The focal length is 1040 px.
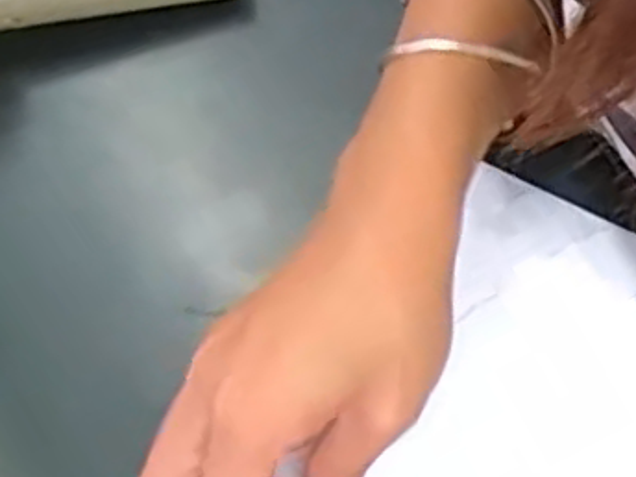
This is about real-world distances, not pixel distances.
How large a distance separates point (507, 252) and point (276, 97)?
0.118 meters

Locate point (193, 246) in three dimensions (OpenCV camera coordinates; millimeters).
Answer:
(-46, 3, 406)

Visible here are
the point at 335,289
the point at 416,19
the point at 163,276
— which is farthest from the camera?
the point at 163,276

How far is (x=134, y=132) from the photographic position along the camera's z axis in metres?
0.430

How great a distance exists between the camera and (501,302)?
1.246 ft

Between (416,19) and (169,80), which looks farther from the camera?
(169,80)

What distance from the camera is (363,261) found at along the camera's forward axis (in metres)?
0.322

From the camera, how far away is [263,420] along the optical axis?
0.304 metres

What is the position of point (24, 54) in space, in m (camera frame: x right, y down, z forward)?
(-0.115, -0.073, 0.435)

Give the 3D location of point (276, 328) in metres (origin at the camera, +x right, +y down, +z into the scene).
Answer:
(-0.012, 0.027, 0.312)

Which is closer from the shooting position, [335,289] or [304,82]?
[335,289]

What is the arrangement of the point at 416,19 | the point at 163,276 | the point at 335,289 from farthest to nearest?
the point at 163,276 > the point at 416,19 > the point at 335,289

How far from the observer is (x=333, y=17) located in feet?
1.460

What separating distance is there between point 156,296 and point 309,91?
0.105 metres

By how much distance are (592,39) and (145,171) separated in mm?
222

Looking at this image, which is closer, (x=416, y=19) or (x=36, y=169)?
(x=416, y=19)

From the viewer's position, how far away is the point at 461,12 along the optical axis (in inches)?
13.63

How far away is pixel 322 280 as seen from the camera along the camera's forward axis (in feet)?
1.064

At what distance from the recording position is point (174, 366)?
385 mm

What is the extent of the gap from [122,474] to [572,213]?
0.612 ft

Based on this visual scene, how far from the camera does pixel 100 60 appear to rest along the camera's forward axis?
443mm

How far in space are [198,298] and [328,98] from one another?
99 millimetres

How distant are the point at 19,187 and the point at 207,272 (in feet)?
0.264
